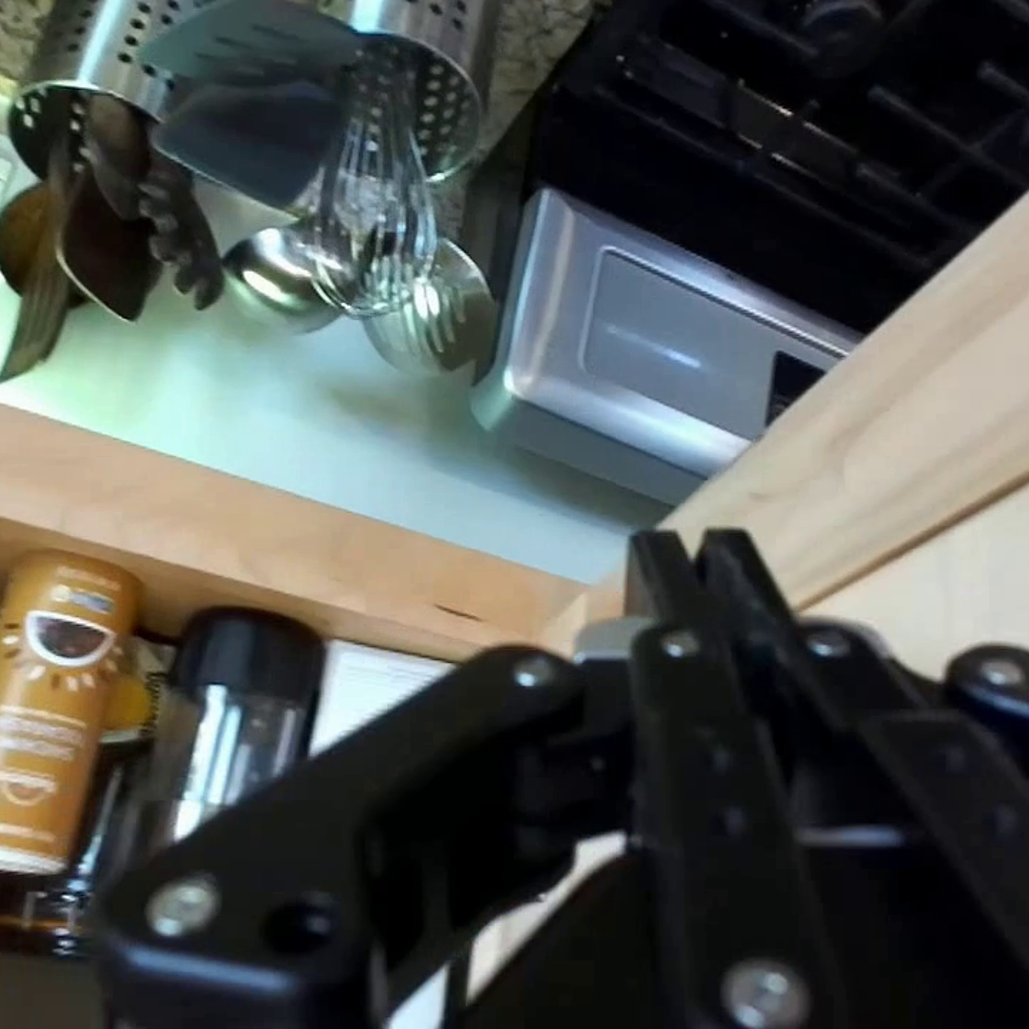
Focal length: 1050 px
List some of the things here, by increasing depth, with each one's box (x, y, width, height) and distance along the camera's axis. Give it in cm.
metal utensil holder: [9, 0, 188, 179]; 66.2 cm
metal whisk: [310, 43, 127, 274]; 67.6 cm

